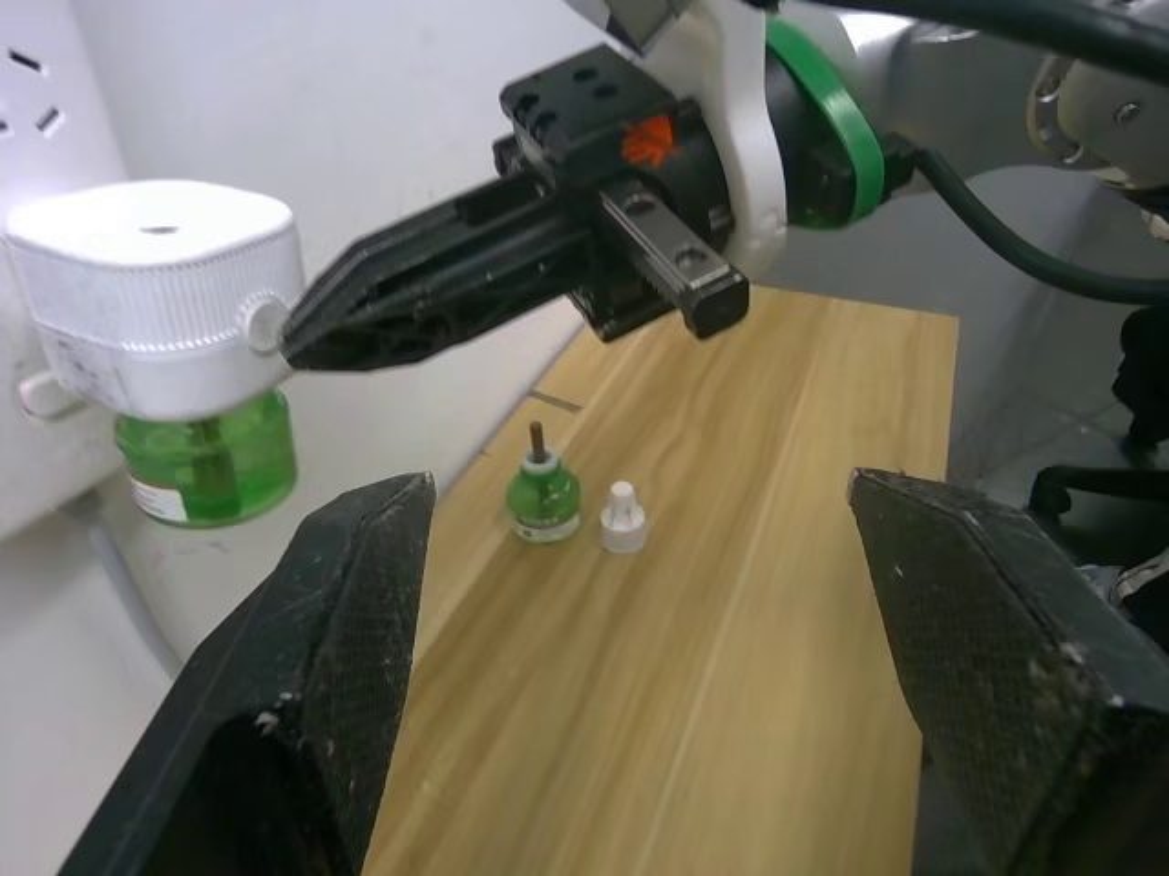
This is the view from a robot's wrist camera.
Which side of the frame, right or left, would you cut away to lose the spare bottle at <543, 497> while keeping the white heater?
Right
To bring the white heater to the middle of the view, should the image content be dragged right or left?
Right
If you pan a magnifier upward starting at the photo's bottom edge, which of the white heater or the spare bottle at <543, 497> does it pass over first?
The spare bottle
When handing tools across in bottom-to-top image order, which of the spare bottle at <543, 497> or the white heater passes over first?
The spare bottle
